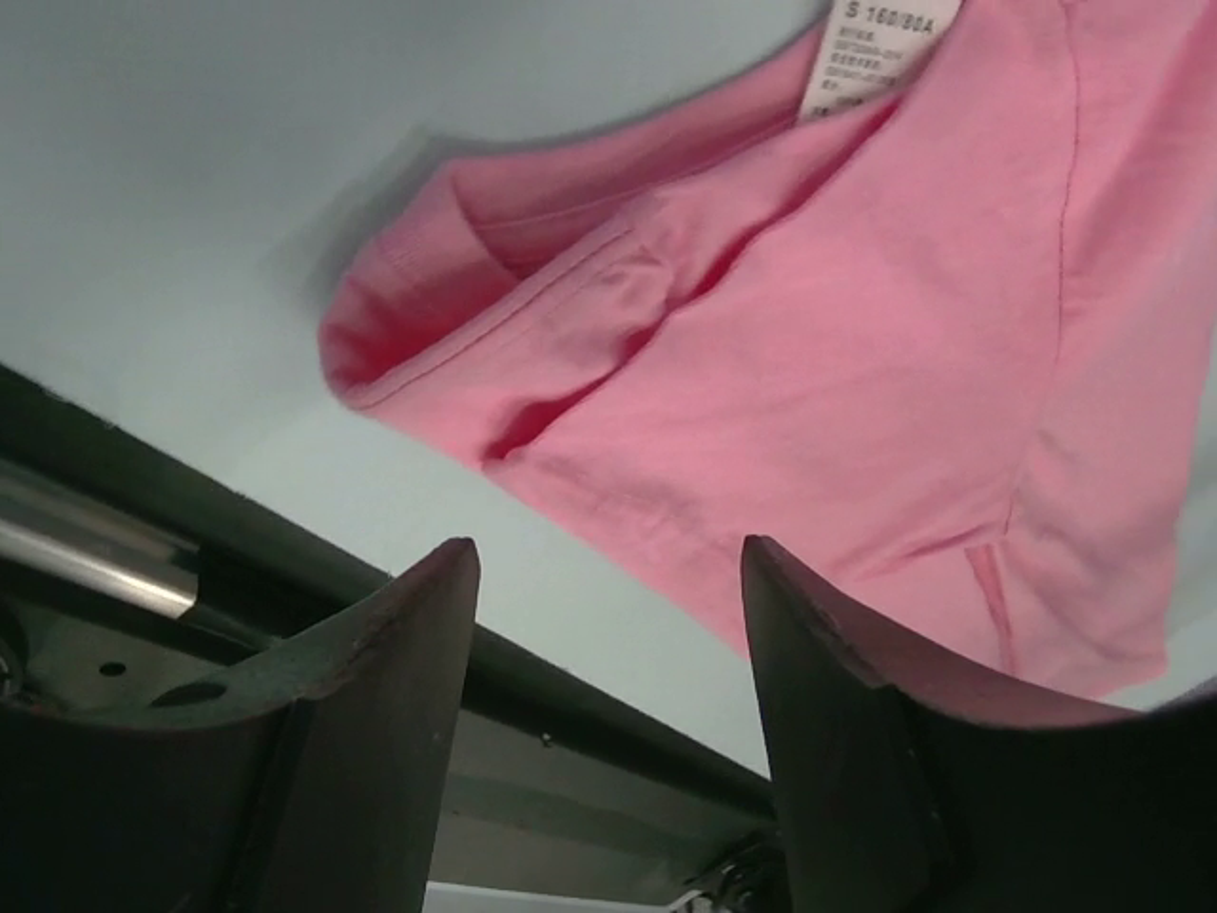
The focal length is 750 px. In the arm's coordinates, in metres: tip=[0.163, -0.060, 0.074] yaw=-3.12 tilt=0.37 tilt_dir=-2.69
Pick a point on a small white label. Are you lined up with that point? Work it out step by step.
Small white label: at (877, 42)
Where the gripper would land: (530, 394)
Error right in the image ≈ 0.086 m
Error up in the image ≈ 0.072 m
Image right, in the arm's axes = (cos(yaw), sin(yaw)) = (cos(-3.12), sin(-3.12)) = (-1.000, -0.022)
Image up, in the arm's axes = (-sin(yaw), cos(yaw)) = (0.022, -1.000)
Move = error right · image right + error up · image up = 0.086 · (-1.000, -0.022) + 0.072 · (0.022, -1.000) = (-0.084, -0.074) m
New position = tip + move = (0.163, -0.060) + (-0.084, -0.074) = (0.079, -0.134) m
Distance to move = √((-0.084)² + (-0.074)²) = 0.112 m
Lined up (within 0.02 m)? 0.112 ≥ 0.02, so no
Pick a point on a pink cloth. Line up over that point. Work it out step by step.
Pink cloth: at (894, 333)
Where the gripper would land: (530, 394)
Error right in the image ≈ 0.113 m
Error up in the image ≈ -0.008 m, ignoring height (the point only appears above the landing spot because of the viewpoint)
Image right, in the arm's axes = (cos(yaw), sin(yaw)) = (cos(-3.12), sin(-3.12)) = (-1.000, -0.022)
Image up, in the arm's axes = (-sin(yaw), cos(yaw)) = (0.022, -1.000)
Move = error right · image right + error up · image up = 0.113 · (-1.000, -0.022) + (-0.008) · (0.022, -1.000) = (-0.113, 0.006) m
New position = tip + move = (0.163, -0.060) + (-0.113, 0.006) = (0.050, -0.054) m
Distance to move = √((-0.113)² + 0.006²) = 0.113 m
Lined up to begin with (within 0.02 m)? 0.113 ≥ 0.02, so no
